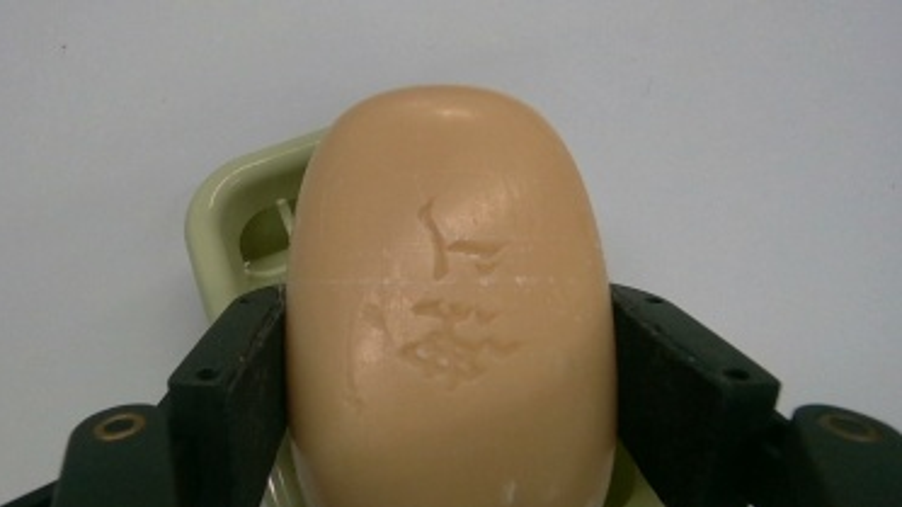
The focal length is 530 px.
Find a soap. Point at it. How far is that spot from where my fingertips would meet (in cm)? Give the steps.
Where the fingertips would meet: at (433, 326), depth ≈ 11.4 cm
Soap: at (449, 357), depth ≈ 7.6 cm
Forward = object depth - fingertip depth = 7.6 - 11.4 = -3.8 cm
Right of the fingertips ≈ -0.1 cm
Down from the fingertips ≈ 0.2 cm
Straight-line distance = √(forward² + right² + down²) = √((-3.8)² + (-0.1)² + 0.2²) = 3.8 cm
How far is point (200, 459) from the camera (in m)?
0.07
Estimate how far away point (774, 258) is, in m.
0.16
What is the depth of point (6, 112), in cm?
18.5
